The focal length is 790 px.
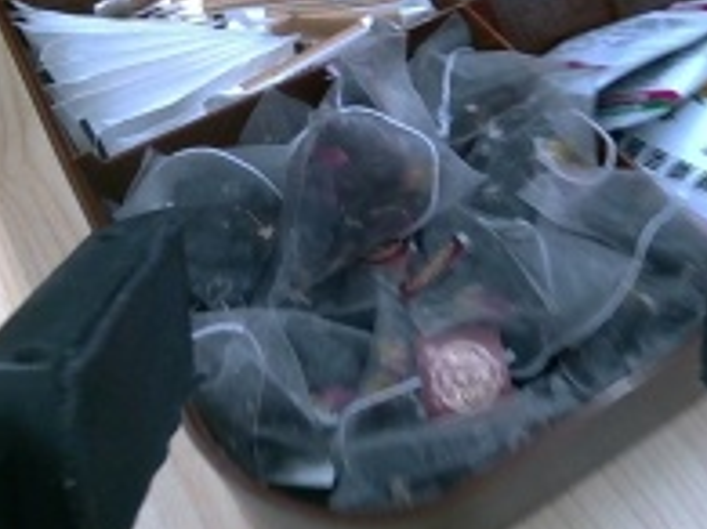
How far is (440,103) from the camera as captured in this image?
0.217 m

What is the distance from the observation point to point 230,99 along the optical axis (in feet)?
0.733

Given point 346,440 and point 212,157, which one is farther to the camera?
point 212,157

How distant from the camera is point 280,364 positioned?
177mm

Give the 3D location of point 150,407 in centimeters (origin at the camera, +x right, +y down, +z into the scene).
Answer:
(-2.1, 1.5, 8.5)

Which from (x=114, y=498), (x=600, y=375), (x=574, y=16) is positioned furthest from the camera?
(x=574, y=16)

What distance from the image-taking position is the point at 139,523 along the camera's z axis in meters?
0.216

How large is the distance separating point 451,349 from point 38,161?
7.24 inches

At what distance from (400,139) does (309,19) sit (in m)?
0.060

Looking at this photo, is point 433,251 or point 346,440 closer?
point 346,440

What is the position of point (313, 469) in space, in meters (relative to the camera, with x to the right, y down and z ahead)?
(-0.008, 0.042, 0.166)

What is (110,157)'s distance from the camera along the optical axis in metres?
0.215

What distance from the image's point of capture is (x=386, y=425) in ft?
0.561

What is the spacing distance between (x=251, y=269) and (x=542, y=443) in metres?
0.090

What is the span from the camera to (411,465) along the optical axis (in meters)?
0.164

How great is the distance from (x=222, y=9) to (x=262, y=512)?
0.171m

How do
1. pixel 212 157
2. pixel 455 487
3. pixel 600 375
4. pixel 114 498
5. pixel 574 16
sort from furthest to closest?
pixel 574 16 → pixel 212 157 → pixel 600 375 → pixel 455 487 → pixel 114 498

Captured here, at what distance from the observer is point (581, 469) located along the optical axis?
0.649 ft

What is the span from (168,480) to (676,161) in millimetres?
167

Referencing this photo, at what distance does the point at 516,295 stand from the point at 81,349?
5.11 inches

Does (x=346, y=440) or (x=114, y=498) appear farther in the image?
(x=346, y=440)

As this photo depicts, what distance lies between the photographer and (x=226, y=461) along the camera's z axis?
6.19 inches

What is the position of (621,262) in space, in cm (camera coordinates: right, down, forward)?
(6.3, -0.1, 18.3)
